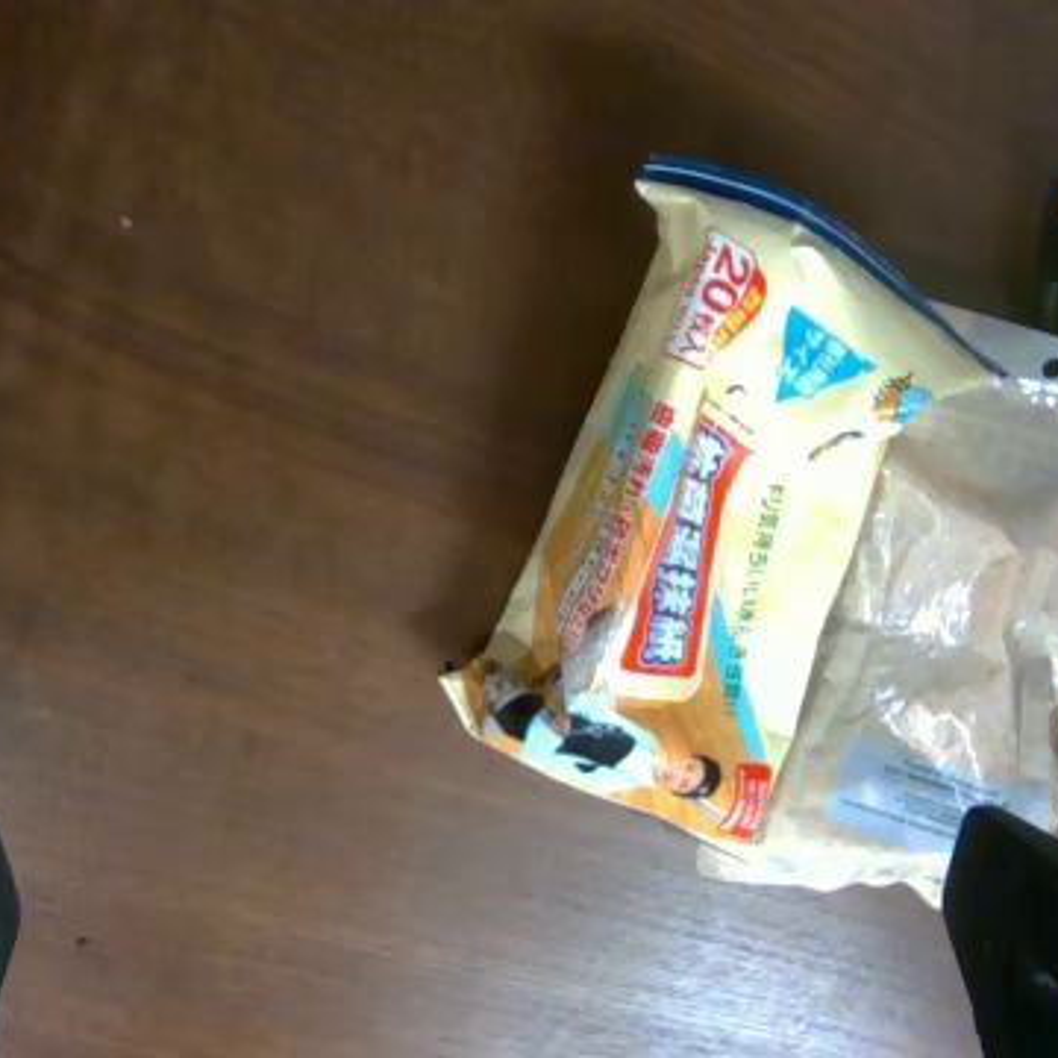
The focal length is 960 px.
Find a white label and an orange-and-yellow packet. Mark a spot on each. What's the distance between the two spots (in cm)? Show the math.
White label: at (906, 797), depth ≈ 35.0 cm
Orange-and-yellow packet: at (633, 689), depth ≈ 29.9 cm
Difference across the image ≈ 11.9 cm
Depth difference = 35.0 - 29.9 = 5.1 cm
Straight-line distance = √(difference across the image² + depth difference²) = √(11.9² + 5.1²) = 12.9 cm
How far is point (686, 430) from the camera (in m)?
0.289
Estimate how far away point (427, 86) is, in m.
0.315
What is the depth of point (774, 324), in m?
0.290
